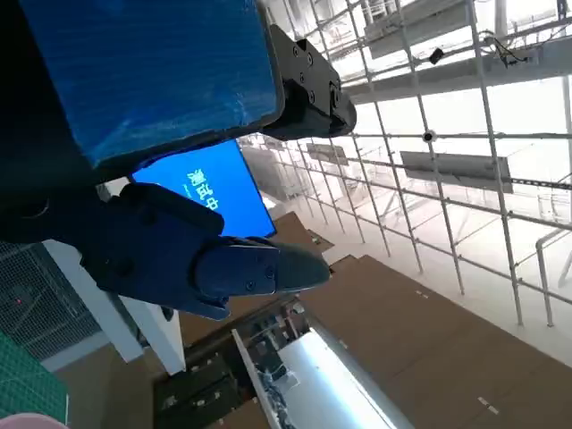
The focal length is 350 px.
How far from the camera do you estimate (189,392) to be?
2282 mm

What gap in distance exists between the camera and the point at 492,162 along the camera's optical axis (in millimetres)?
2761

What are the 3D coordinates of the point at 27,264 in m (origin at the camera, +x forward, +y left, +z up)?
(1.105, 0.821, -0.154)

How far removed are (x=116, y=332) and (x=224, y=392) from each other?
5.088 feet

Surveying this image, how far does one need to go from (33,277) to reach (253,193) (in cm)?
75.5

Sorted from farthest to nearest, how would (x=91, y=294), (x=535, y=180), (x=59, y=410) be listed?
(x=535, y=180) > (x=91, y=294) > (x=59, y=410)

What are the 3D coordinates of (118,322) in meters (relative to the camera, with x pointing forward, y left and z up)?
(0.935, 0.447, -0.283)

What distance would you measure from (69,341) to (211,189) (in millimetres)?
687

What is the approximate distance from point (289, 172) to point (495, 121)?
310.9 cm

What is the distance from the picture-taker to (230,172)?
3.728ft

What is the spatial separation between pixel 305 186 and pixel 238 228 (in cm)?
431.2

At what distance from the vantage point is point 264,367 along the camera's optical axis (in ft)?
8.103

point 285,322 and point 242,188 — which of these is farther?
point 285,322

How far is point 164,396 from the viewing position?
2.288 m

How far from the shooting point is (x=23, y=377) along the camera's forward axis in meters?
0.426

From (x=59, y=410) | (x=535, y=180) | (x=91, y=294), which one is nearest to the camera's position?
(x=59, y=410)

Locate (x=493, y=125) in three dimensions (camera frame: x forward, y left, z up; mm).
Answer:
(2636, -1585, 692)

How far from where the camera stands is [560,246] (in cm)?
263.2

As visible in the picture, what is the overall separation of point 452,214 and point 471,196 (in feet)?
1.085

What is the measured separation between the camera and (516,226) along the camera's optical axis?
2.854m

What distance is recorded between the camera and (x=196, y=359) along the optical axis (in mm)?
2525

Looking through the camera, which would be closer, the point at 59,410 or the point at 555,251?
the point at 59,410

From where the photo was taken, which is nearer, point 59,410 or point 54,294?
point 59,410
